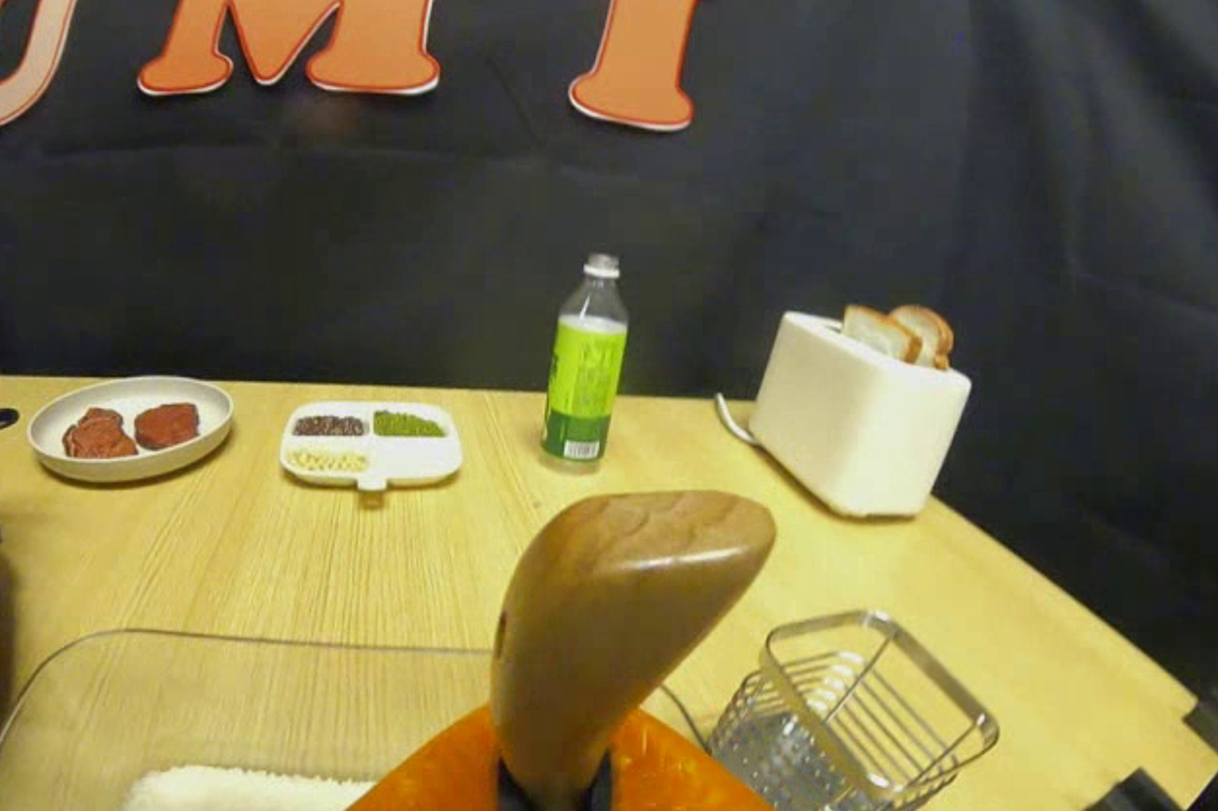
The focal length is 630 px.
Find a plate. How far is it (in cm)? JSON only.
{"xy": [368, 459], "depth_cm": 51.6}
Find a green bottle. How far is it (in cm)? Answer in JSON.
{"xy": [586, 362], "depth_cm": 52.5}
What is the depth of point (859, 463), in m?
0.509
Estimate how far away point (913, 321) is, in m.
0.543
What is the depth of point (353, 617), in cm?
34.1
